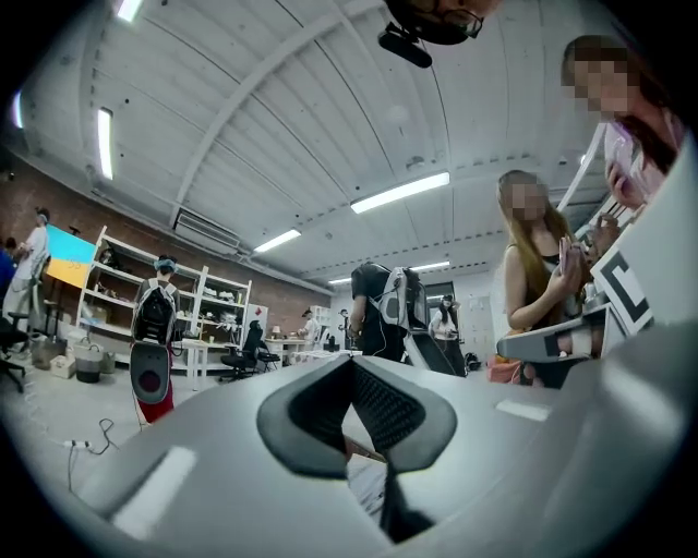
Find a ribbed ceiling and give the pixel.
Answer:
[273, 98]

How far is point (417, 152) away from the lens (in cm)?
150.9

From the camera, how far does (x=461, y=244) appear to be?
3185 millimetres

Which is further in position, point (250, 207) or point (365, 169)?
point (250, 207)

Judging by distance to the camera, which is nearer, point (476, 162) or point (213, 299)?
point (476, 162)

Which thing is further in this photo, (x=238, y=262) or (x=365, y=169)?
(x=238, y=262)

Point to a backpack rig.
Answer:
(152, 310)

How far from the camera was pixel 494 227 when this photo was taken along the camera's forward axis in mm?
2552

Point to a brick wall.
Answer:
(65,207)

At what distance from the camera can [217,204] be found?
88.32 inches

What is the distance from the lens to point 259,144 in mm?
1423

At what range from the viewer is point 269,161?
1.660m

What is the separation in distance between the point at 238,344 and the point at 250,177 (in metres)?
3.068

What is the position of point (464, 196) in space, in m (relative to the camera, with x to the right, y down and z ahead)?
(1.763, -1.182, 2.020)

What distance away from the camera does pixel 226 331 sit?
281.3 centimetres

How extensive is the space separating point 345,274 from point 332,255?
0.854 m

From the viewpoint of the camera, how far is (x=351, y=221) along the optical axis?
2.811 metres

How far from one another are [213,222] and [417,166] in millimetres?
3436

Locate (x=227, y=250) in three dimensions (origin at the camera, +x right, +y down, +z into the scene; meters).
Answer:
(-2.565, -0.537, 3.052)

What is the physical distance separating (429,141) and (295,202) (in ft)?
6.511
